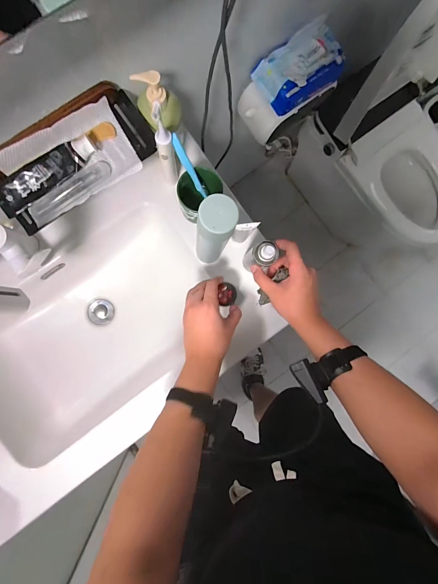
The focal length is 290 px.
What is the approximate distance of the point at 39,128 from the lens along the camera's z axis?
17.14 inches

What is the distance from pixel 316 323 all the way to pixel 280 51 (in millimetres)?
600

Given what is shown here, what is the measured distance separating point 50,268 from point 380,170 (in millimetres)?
1160

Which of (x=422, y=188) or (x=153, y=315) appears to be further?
(x=422, y=188)

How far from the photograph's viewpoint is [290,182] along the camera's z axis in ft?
4.561

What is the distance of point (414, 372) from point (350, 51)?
4.764 ft

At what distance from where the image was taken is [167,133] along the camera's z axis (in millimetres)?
437

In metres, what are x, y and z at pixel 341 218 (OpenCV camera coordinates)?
(0.533, -0.320, 1.273)

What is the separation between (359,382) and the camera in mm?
406

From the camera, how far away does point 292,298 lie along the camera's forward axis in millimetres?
483

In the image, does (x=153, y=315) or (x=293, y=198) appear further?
(x=293, y=198)

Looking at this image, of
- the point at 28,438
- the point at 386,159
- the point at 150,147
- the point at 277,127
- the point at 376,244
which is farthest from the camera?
the point at 376,244

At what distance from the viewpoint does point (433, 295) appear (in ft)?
4.701

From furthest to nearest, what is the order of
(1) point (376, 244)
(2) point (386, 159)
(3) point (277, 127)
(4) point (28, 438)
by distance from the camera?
(1) point (376, 244)
(2) point (386, 159)
(3) point (277, 127)
(4) point (28, 438)

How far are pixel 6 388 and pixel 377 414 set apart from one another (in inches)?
27.42

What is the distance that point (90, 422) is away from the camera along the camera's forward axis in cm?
67.8

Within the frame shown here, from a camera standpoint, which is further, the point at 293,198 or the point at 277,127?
the point at 293,198

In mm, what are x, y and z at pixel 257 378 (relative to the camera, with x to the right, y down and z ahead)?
(171, 388, 1308)

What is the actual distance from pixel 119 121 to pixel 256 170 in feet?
3.354

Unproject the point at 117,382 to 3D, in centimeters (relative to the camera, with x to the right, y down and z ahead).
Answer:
(-24.8, 22.1, 71.4)

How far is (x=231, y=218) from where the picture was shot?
1.169 ft

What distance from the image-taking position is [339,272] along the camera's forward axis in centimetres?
138.2

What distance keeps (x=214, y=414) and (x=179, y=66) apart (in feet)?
1.989
